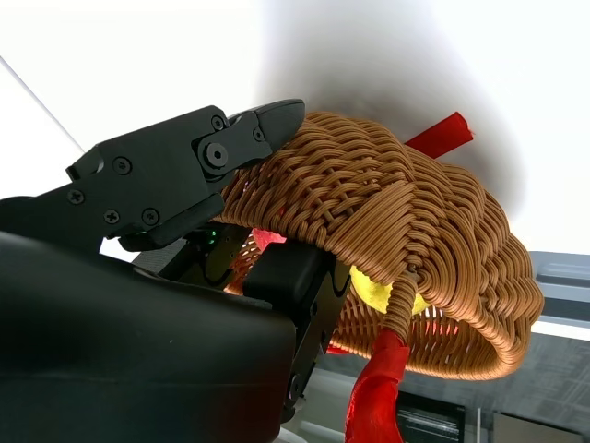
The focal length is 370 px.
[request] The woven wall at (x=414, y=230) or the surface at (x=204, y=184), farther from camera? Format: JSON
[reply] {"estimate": "woven wall at (x=414, y=230)"}
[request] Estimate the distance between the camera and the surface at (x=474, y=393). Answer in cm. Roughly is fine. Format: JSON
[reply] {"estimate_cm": 203}
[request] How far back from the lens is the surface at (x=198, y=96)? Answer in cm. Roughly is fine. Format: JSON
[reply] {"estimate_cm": 25}
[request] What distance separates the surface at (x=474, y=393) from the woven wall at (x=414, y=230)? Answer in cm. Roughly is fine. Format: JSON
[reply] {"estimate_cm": 232}
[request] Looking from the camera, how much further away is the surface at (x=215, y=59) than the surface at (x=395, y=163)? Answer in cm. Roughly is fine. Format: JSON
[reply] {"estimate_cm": 8}
